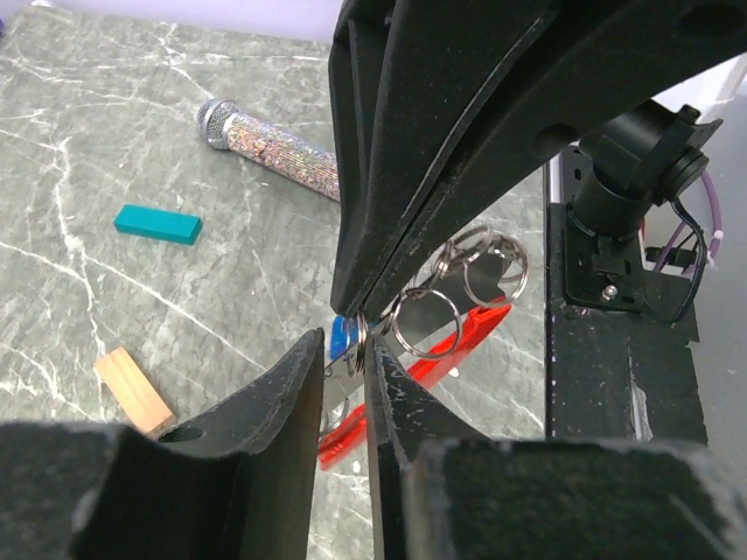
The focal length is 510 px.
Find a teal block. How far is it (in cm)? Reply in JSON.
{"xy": [148, 222], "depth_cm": 46.3}
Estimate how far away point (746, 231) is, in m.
0.490
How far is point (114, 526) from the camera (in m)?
0.034
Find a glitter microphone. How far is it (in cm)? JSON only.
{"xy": [237, 133], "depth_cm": 49.8}
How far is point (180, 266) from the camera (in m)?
0.452
